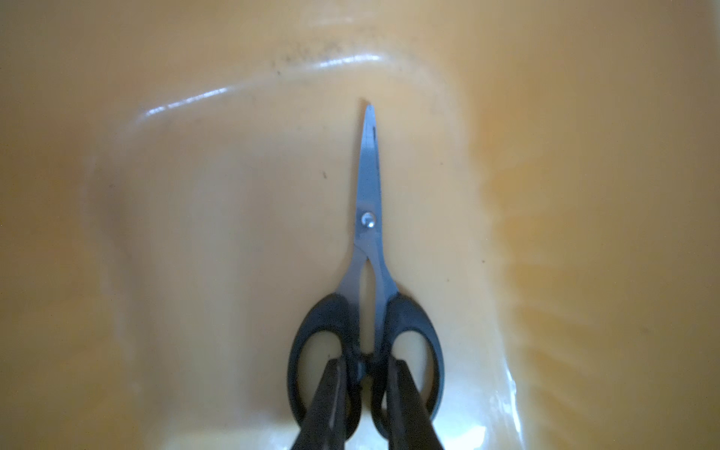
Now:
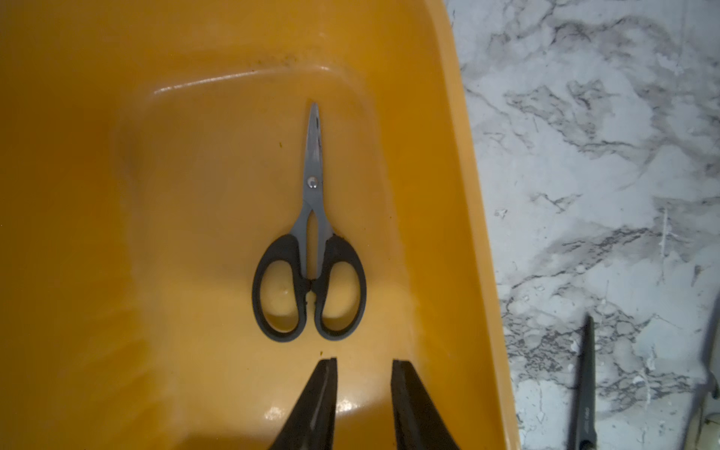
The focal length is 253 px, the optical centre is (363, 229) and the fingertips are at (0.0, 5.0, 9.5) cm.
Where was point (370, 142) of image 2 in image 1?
[448, 154]
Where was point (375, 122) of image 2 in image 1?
[456, 126]
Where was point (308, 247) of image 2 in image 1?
[361, 309]
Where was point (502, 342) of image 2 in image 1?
out of view
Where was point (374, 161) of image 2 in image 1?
[453, 181]
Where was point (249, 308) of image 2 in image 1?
[282, 402]
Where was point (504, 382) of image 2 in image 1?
out of view
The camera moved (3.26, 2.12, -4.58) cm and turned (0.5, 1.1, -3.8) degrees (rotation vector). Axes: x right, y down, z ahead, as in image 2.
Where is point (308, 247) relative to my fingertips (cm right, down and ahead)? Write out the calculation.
Same point in image 1: (361, 309)
Lens distortion: small
Without the rotation = (361, 309) rotated by (-0.5, -1.1, 3.8) degrees = (351, 311)
Shift in y = 311 - 247 = 64 px
Pixels from centre = 311 - 229 = 82 px
Depth = (focal length * move down - pixels from centre * move ahead) / shift = (253 * 2.12 - 82 * (-4.58)) / 64 = (536.36 - (-375.56)) / 64 = 911.92 / 64 = 14.2 cm
Right of the camera = (x - centre x) * depth / focal length = (308 - 363) * 14.2 / 253 = -3.1 cm
Down from the camera = (y - centre y) * depth / focal length = (247 - 229) * 14.2 / 253 = 1.0 cm
Offset = (right, down, depth) - fingertips = (-3.1, 1.0, 14.2) - (0.0, 5.0, 9.5) = (-3.1, -4.0, 4.7) cm
Would closing now pinch that exact spot? no
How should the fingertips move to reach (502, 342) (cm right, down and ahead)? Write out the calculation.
Same point in image 1: out of view, so can't triangulate
Estimated depth ≈ 8.3 cm
Right of the camera ≈ 4.6 cm
Down from the camera ≈ 3.5 cm
Offset = (right, down, depth) - fingertips = (4.6, 3.5, 8.3) - (0.0, 5.0, 9.5) = (4.6, -1.5, -1.2) cm
Would closing now pinch that exact spot? no
